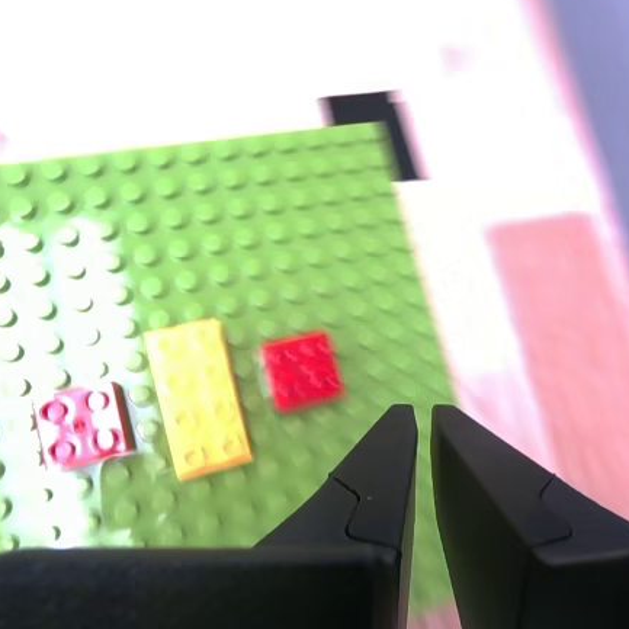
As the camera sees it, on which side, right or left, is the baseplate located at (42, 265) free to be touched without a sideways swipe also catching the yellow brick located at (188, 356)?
left
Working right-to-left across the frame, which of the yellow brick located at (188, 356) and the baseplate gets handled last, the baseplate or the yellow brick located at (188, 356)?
the baseplate
